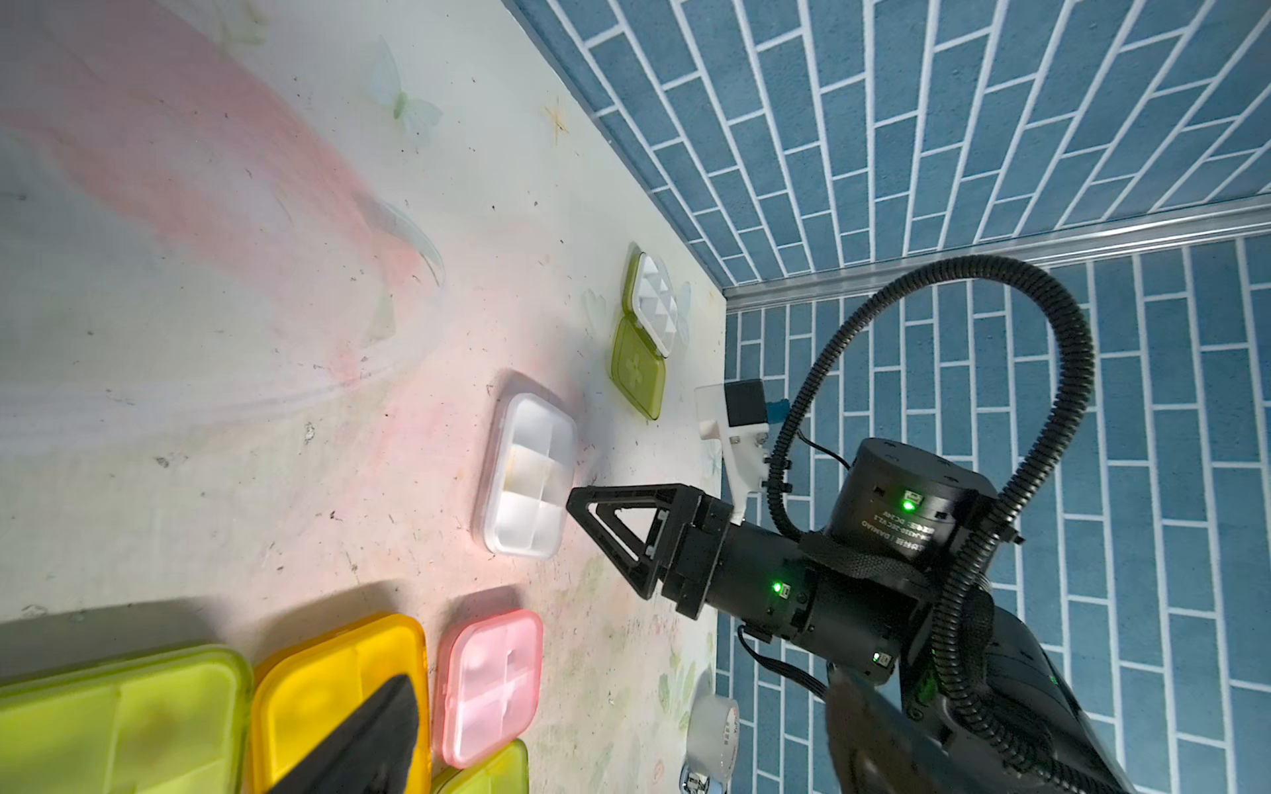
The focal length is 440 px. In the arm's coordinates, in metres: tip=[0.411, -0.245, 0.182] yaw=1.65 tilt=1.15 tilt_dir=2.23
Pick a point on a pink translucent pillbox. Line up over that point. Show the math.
Pink translucent pillbox: pixel (492, 687)
Where the gripper would land: (244, 577)
Error right in the image ≈ 0.121 m
Error up in the image ≈ -0.086 m
Image right, in the arm's axes = (cos(yaw), sin(yaw)) = (cos(1.65), sin(1.65)) = (-0.079, 0.997)
Image up, in the arm's axes = (-sin(yaw), cos(yaw)) = (-0.997, -0.079)
Move = error right × image right + error up × image up = 0.121 × (-0.079, 0.997) + (-0.086) × (-0.997, -0.079) = (0.076, 0.127) m
Target = tip + move = (0.411, -0.245) + (0.076, 0.127) = (0.487, -0.118) m
Length of the move = √(0.076² + 0.127²) = 0.148 m
Lined up before the move (within 0.02 m)? 0.148 ≥ 0.02, so no
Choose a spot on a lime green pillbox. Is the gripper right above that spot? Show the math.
Lime green pillbox: pixel (639, 358)
Where the gripper would land: (244, 577)
Error right in the image ≈ 0.315 m
Error up in the image ≈ 0.135 m
Image right, in the arm's axes = (cos(yaw), sin(yaw)) = (cos(1.65), sin(1.65)) = (-0.079, 0.997)
Image up, in the arm's axes = (-sin(yaw), cos(yaw)) = (-0.997, -0.079)
Move = error right × image right + error up × image up = 0.315 × (-0.079, 0.997) + 0.135 × (-0.997, -0.079) = (-0.159, 0.303) m
Target = tip + move = (0.411, -0.245) + (-0.159, 0.303) = (0.252, 0.058) m
Length of the move = √((-0.159)² + 0.303²) = 0.342 m
Lined up (within 0.02 m)? 0.342 ≥ 0.02, so no
